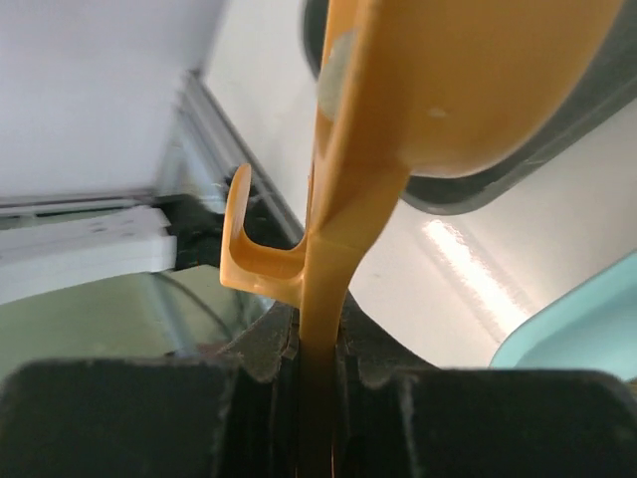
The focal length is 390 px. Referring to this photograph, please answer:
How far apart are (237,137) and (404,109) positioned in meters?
0.538

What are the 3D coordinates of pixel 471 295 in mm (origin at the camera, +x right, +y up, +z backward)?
(133, -50, -344)

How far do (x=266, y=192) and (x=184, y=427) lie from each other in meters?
0.515

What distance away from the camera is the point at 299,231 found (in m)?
0.503

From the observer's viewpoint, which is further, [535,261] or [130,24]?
[130,24]

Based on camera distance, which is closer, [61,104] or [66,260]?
[66,260]

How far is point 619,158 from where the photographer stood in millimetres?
255

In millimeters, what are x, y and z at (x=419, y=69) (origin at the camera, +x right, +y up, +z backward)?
(17, 30, -68)

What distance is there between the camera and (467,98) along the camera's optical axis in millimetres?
71

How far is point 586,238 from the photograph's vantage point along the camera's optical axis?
275mm

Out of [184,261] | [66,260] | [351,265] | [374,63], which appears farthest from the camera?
[184,261]

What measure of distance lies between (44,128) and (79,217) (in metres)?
0.193

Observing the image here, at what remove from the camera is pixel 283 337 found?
0.302 ft

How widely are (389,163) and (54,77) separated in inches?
25.23

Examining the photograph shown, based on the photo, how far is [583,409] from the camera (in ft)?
0.110

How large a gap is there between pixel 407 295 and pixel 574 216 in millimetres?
167

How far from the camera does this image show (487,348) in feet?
1.114

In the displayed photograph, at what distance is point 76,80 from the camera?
55.9cm

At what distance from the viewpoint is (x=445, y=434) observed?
0.110ft

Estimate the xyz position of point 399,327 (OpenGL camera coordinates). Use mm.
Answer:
(81, -92, -406)

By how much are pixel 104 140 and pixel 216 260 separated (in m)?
0.375

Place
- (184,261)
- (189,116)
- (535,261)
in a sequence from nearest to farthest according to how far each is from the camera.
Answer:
(535,261), (184,261), (189,116)
